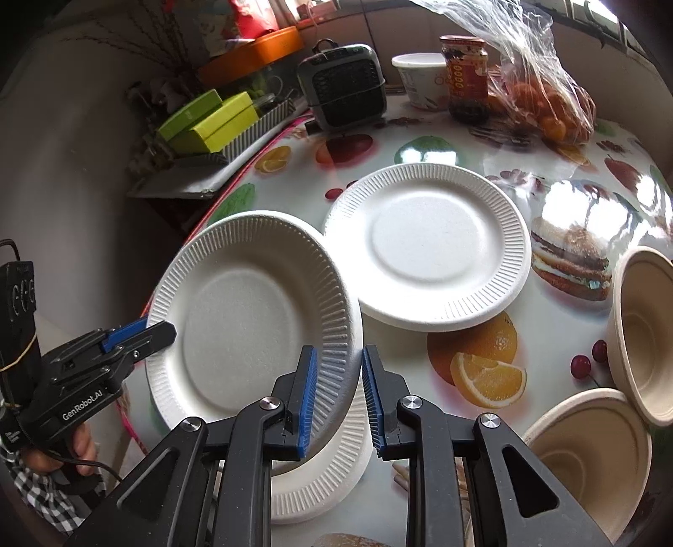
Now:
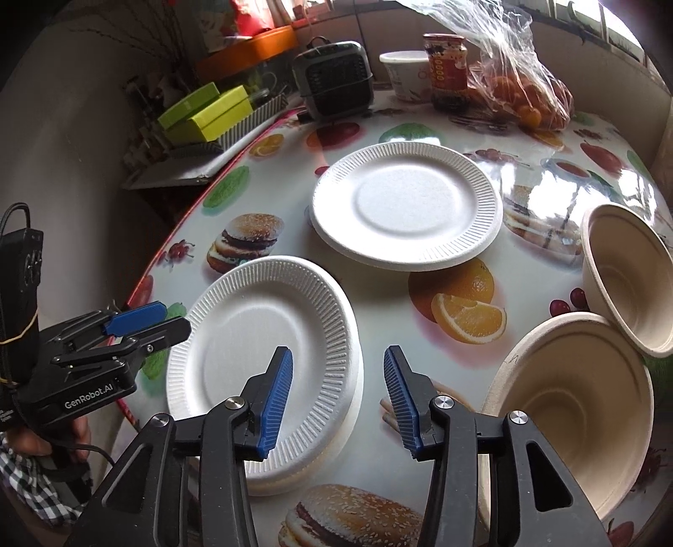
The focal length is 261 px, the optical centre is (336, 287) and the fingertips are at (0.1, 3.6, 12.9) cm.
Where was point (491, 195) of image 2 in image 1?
[519, 232]
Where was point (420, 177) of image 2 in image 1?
[442, 208]
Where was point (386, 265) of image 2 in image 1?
[406, 324]
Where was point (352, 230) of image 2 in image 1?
[368, 278]
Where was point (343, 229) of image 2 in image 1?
[357, 276]
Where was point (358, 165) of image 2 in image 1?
[373, 192]
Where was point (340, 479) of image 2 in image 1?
[351, 530]
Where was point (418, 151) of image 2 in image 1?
[439, 175]
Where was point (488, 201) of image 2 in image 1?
[516, 241]
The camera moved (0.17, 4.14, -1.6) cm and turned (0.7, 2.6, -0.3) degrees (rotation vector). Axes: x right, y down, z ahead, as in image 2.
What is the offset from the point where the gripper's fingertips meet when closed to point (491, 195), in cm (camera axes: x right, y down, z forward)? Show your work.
In image 1: (519, 232)
Lens distortion: too large to triangulate
Estimated depth ~ 19.4 cm
Right of the camera ~ 14.0 cm
Down from the camera ~ -8.3 cm
Offset = (right, down, depth) - fingertips = (14.0, -8.3, 19.4) - (0.1, 3.6, 12.9) = (13.9, -11.9, 6.5) cm
Between the fingers? no
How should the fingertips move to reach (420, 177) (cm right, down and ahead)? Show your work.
In image 1: (442, 208)
Lens distortion: too large to triangulate
Estimated depth ~ 23.4 cm
Right of the camera ~ 8.4 cm
Down from the camera ~ -10.9 cm
Offset = (right, down, depth) - fingertips = (8.4, -10.9, 23.4) - (0.1, 3.6, 12.9) = (8.3, -14.5, 10.5) cm
Between the fingers? no
